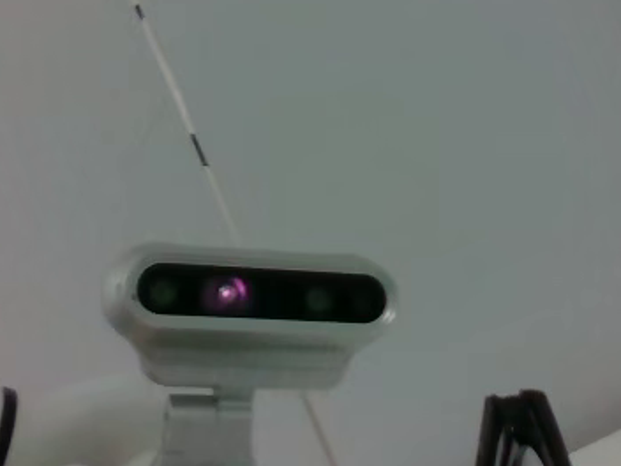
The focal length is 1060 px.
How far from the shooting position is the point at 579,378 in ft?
2.60

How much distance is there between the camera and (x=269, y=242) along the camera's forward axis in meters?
0.73

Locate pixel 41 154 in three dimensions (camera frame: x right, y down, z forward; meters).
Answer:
(-0.171, -0.050, 0.683)

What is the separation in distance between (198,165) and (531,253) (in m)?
0.25

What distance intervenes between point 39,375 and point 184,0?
0.26 m

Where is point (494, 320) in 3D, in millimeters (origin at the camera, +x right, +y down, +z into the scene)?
(133, 63, 771)

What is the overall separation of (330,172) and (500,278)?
14.8 centimetres

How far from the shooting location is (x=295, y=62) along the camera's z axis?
715mm

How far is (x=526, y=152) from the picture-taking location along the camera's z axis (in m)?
0.77

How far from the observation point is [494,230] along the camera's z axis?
76.7cm

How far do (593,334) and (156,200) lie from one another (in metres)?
0.34

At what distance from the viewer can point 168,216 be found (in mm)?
716

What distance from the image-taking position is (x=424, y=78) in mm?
740

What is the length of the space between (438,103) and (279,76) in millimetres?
116

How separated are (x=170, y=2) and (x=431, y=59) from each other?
0.601 feet

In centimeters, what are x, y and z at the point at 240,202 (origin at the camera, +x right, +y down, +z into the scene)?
(-4.7, -2.1, 72.1)

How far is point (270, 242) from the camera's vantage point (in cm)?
73.2

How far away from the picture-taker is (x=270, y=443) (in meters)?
0.74
